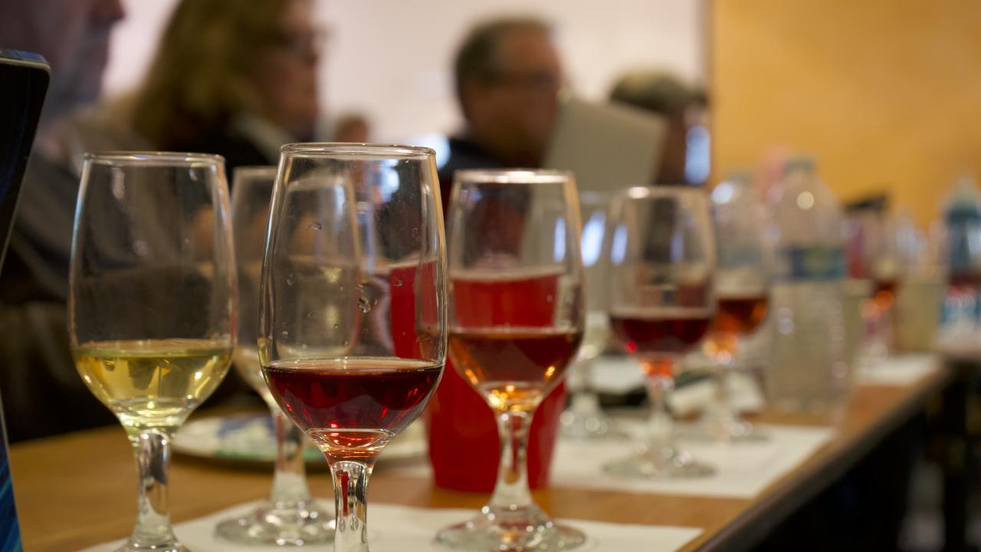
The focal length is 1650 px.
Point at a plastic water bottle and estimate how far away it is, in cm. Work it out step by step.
Location: (806, 294)
Opposite edges: (802, 156), (810, 412)
Apparent size = √((810 - 802)² + (412 - 156)²) = 256 px
Real size ≈ 18.8 cm
Depth = focal length × real size / apparent size = 1650 × 18.8 / 256 = 121.2 cm
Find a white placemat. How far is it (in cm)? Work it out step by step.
Location: (423, 533)
Opposite edges: (94, 547), (697, 533)
Apparent size = √((697 - 94)² + (547 - 533)²) = 603 px
Real size ≈ 27.3 cm
Depth = focal length × real size / apparent size = 1650 × 27.3 / 603 = 74.7 cm
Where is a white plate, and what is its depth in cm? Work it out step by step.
Location: (262, 441)
Opposite edges: (174, 437), (424, 447)
Apparent size = √((424 - 174)² + (447 - 437)²) = 250 px
Real size ≈ 14.2 cm
Depth = focal length × real size / apparent size = 1650 × 14.2 / 250 = 93.7 cm
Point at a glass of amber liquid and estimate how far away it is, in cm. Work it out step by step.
Location: (513, 329)
Opposite edges: (510, 547), (516, 170)
Apparent size = √((516 - 510)² + (547 - 170)²) = 377 px
Real size ≈ 17.6 cm
Depth = focal length × real size / apparent size = 1650 × 17.6 / 377 = 77.0 cm
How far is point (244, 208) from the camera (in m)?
0.792
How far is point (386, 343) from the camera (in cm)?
63.3
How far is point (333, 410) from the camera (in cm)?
63.4
